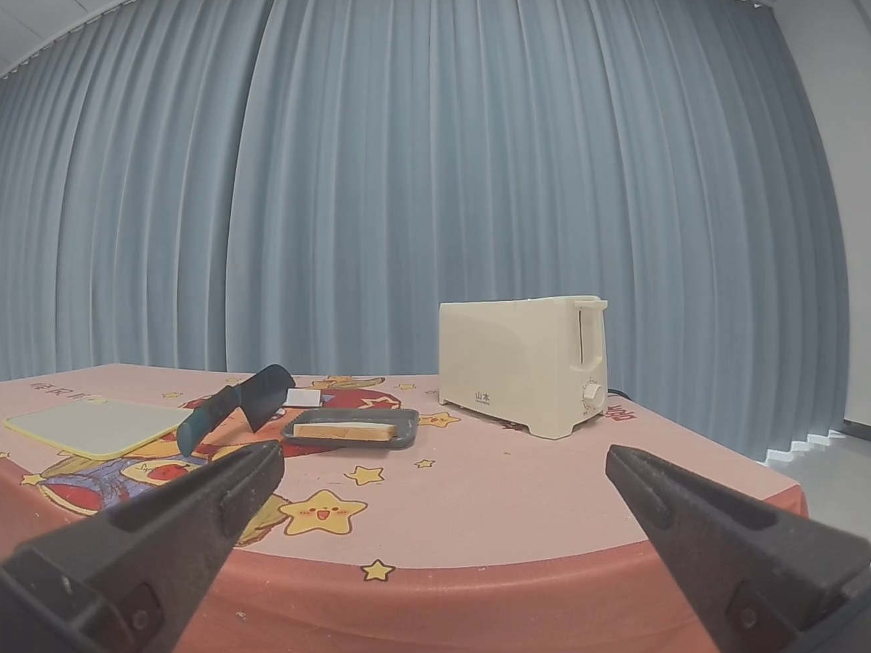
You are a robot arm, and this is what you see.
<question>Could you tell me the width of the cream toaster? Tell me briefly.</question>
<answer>The cream toaster is approximately 6 in in width.</answer>
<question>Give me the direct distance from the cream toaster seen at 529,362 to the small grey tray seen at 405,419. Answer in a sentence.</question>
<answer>The direct distance between the cream toaster seen at 529,362 and the small grey tray seen at 405,419 works out to 7 in.</answer>
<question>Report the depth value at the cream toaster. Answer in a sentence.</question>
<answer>The distance from the camera to the cream toaster comes out to 15 in.</answer>
